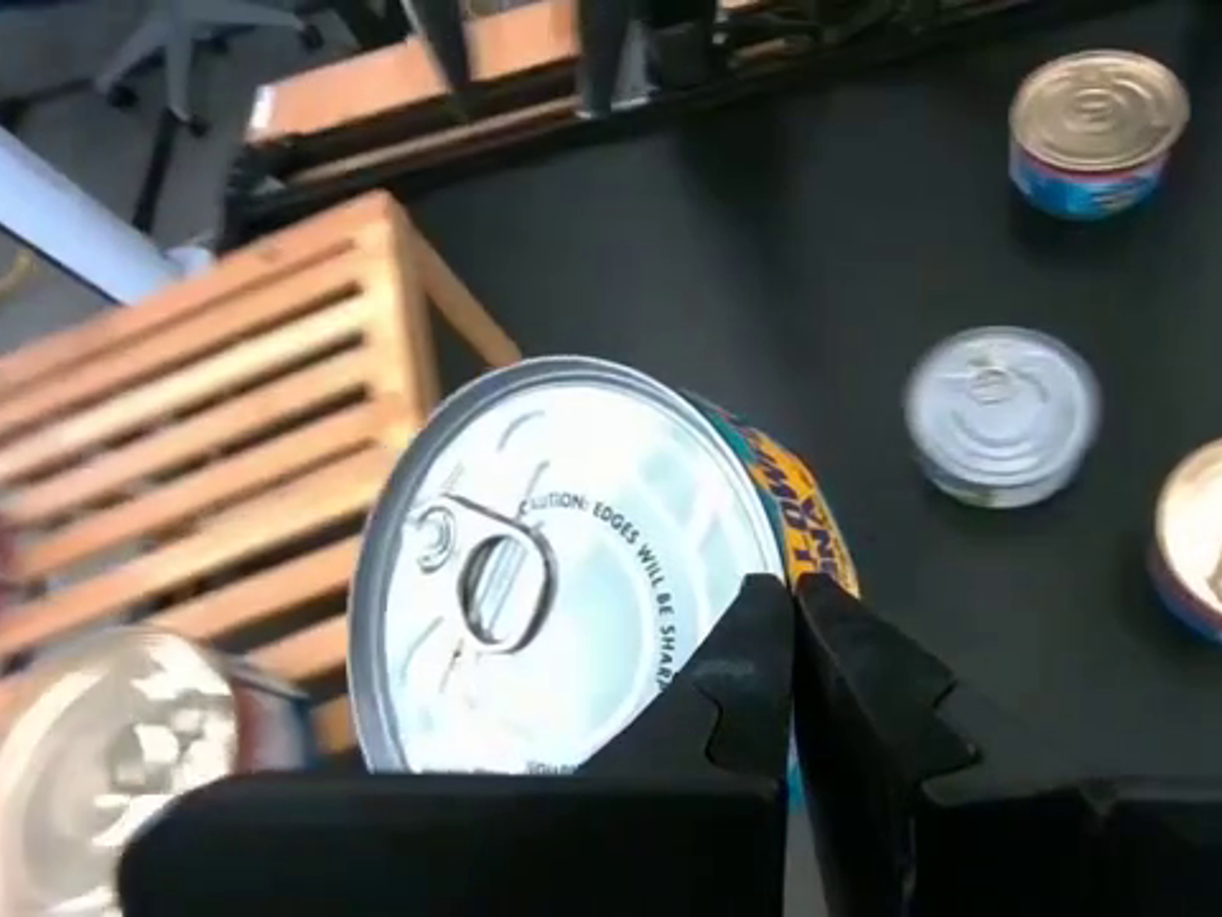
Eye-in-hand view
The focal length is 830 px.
Question: Which lies at a shorter distance from the camera: the silver lid seen at (568, 536) or the silver-lidded tin seen at (1004, 385)?
Answer: the silver lid

Question: What's the actual width across the silver-lidded tin seen at (1004, 385) in centimeters? Roughly is fine. Don't use digits.
Answer: nine centimetres

